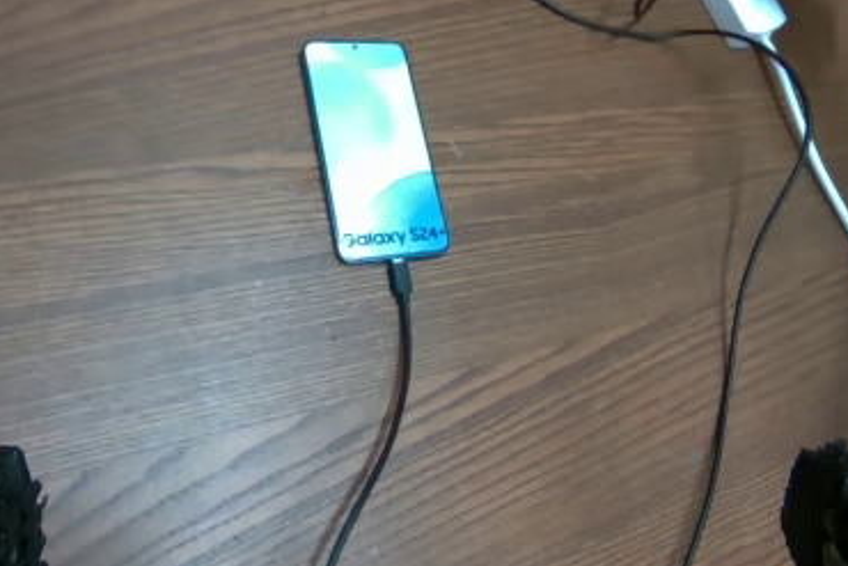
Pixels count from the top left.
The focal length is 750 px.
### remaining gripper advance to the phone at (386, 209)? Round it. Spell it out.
thirty-six centimetres

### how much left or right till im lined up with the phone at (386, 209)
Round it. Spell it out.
one centimetre left

